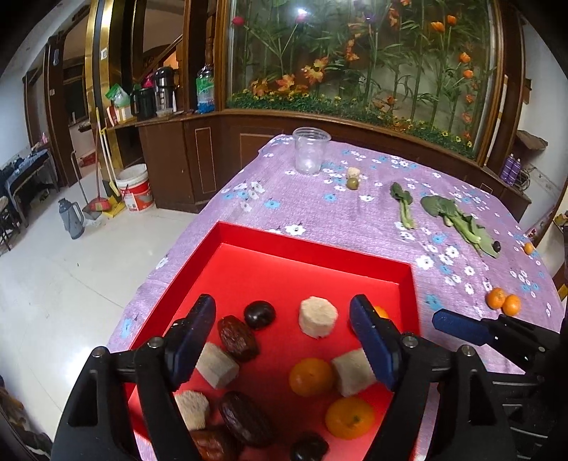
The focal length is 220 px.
the dark round fruit seen at (259, 313) to the point at (467, 228) dist: 429 mm
the red tray seen at (312, 248)-the dark round fruit seen at (259, 313) closer to camera: the dark round fruit
camera depth of the point at (169, 117): 1110 mm
nearer item, the point at (373, 303) vs the point at (382, 102): the point at (373, 303)
the point at (359, 135) z-depth: 1121 mm
